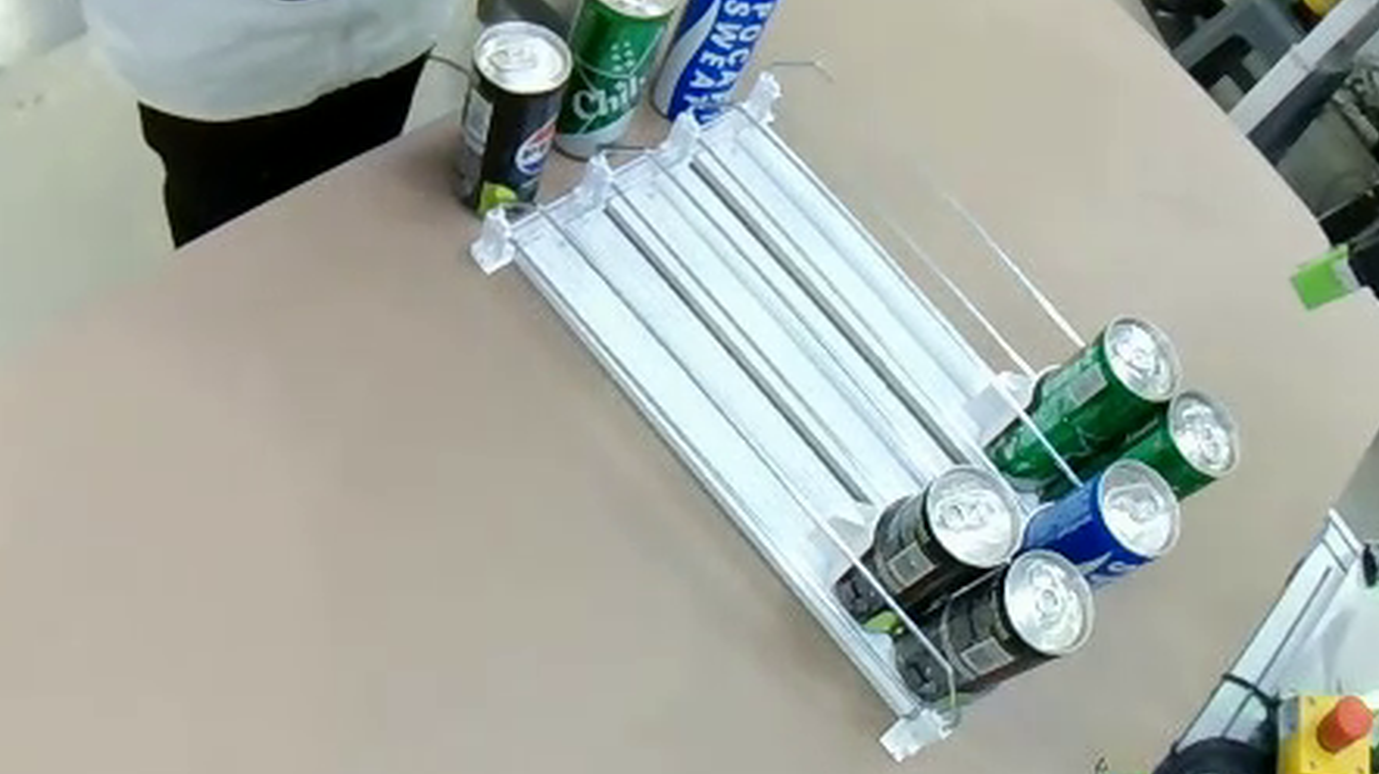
Before I do anything, I need to know how wide the black can at 516,57 is.
=> 4.8 cm
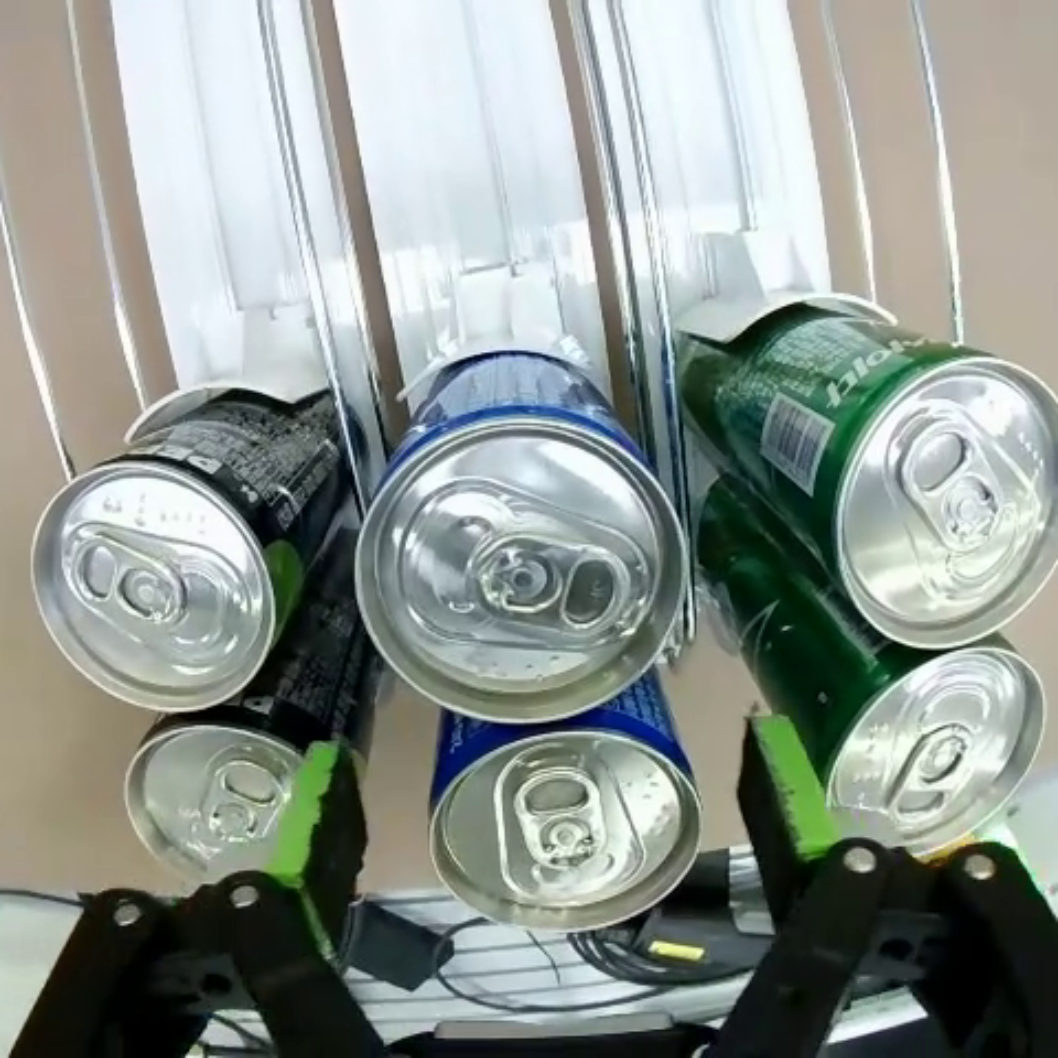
Before I do anything, I need to know how wide the can at 565,821 is.
=> 4.9 cm
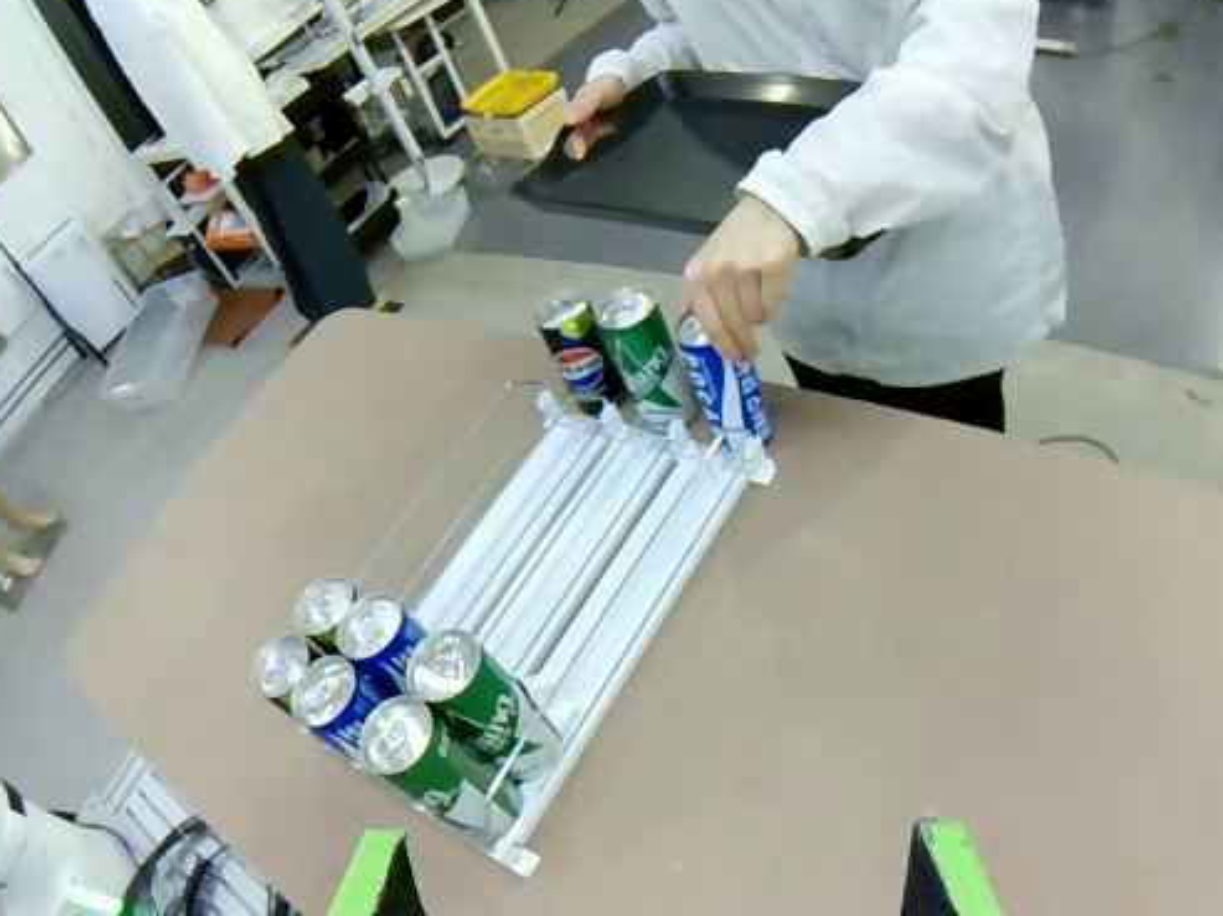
Before I do anything, I need to know how wide the green can at 492,713 is.
=> 5.1 cm
